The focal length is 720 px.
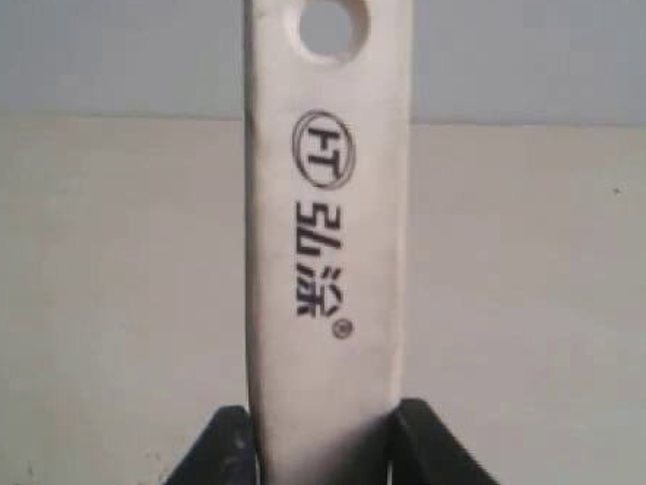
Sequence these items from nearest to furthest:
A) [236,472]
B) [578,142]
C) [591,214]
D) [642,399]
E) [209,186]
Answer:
1. [236,472]
2. [642,399]
3. [591,214]
4. [578,142]
5. [209,186]

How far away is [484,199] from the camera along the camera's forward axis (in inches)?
17.73

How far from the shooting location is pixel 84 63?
23.61 inches

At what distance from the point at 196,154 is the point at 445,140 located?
0.193 metres

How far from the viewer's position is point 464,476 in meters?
0.091

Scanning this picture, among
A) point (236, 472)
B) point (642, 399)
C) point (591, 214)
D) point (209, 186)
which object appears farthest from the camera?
point (209, 186)

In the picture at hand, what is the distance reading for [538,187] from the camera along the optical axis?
0.446 metres

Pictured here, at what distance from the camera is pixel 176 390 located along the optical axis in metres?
0.399

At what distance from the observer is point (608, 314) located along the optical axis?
14.52 inches

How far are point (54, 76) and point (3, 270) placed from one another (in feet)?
0.651

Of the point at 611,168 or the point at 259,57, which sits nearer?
the point at 259,57

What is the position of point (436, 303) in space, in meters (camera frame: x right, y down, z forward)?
(0.063, 0.034, 0.401)

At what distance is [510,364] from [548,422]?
0.120 ft

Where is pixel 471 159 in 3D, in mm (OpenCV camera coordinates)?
(98, -55, 480)

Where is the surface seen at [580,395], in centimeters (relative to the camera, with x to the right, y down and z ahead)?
(12.1, 7.2, 34.1)

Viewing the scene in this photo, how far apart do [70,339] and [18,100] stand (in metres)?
0.314

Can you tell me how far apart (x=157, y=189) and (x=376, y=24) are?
17.96 inches

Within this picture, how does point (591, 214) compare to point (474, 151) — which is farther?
point (474, 151)

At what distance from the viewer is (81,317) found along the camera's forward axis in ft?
1.507

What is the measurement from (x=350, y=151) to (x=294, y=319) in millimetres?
26

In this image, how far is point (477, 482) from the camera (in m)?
0.090

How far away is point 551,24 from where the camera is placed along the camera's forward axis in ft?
1.437

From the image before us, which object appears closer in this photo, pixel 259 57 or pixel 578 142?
pixel 259 57
